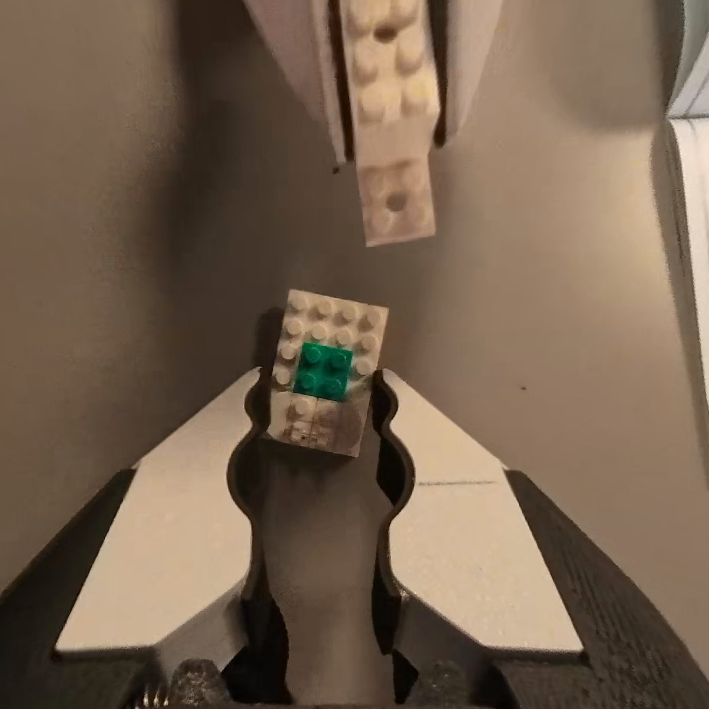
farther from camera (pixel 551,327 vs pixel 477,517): pixel 551,327
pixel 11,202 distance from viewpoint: 16.2 cm
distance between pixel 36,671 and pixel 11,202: 16.1 cm
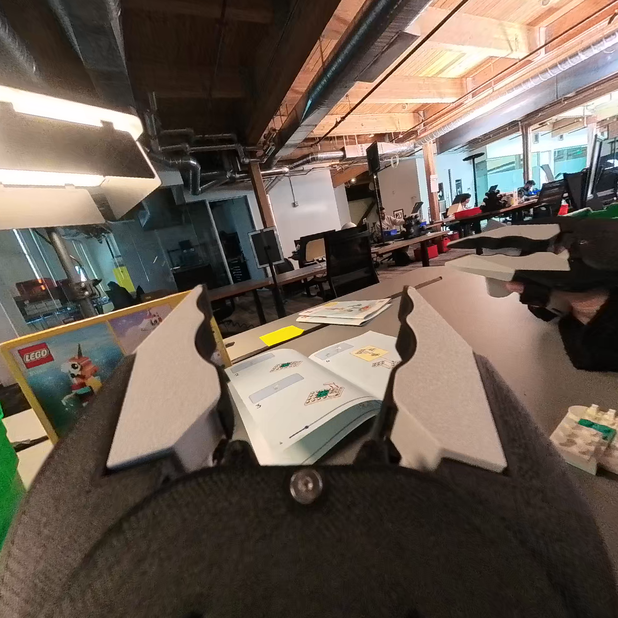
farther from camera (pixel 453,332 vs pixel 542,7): pixel 542,7
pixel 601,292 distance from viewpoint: 24.3 cm
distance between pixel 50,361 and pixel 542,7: 685.0 cm
